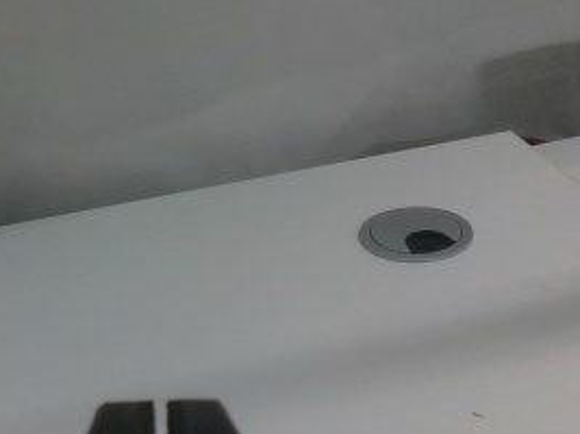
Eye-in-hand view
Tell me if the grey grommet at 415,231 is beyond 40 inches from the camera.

no

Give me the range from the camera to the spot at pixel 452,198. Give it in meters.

0.579 meters

